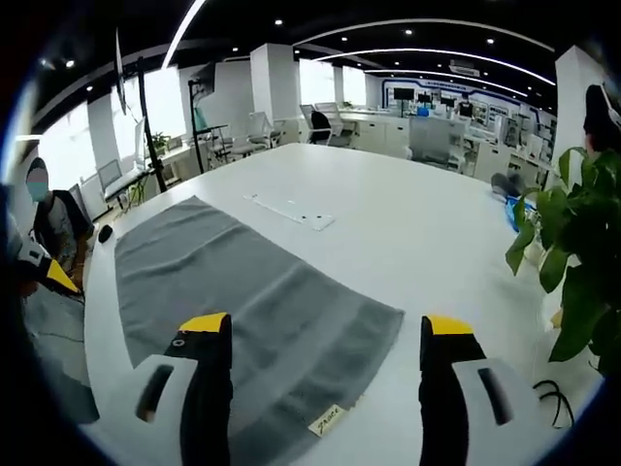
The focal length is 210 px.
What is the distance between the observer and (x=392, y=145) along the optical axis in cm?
236.7

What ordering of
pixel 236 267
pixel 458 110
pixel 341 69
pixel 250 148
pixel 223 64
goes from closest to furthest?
pixel 236 267 → pixel 250 148 → pixel 223 64 → pixel 458 110 → pixel 341 69

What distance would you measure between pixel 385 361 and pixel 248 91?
5.821m

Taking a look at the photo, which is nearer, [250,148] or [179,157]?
[179,157]

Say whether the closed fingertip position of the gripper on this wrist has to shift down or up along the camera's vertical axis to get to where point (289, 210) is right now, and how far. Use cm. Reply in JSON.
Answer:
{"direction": "up", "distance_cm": 9.1}

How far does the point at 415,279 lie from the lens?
11.03 inches

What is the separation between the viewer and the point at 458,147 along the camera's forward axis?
1760mm

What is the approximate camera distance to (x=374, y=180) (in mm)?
611

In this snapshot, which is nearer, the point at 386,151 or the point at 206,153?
the point at 206,153

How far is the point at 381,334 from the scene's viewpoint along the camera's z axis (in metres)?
0.213

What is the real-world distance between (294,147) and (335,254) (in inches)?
35.44

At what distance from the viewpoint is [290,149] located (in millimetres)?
1054

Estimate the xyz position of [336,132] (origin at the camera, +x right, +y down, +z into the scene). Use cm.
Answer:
(22.6, -126.4, 258.9)

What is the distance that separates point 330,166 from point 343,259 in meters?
0.493

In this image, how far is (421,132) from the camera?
1833 mm

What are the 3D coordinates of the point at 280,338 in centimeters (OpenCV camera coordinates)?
(-4.7, 13.7, 21.8)

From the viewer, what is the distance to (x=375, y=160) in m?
0.778

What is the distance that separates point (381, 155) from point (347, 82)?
6.758 m

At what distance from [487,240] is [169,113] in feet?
17.996

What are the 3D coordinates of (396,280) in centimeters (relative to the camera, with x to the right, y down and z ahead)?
(11.4, 8.2, 28.4)

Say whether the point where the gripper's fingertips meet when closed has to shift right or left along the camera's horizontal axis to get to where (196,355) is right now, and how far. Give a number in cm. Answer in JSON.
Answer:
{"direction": "left", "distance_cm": 6.0}

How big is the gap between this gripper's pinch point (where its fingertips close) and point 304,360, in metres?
0.120

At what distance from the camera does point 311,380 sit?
0.567 feet

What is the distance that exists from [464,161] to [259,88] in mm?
4331

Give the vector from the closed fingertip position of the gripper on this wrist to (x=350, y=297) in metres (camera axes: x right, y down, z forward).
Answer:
(0.031, 0.043, 0.139)

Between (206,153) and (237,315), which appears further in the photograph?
(206,153)

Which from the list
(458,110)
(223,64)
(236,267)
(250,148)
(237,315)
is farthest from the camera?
(458,110)
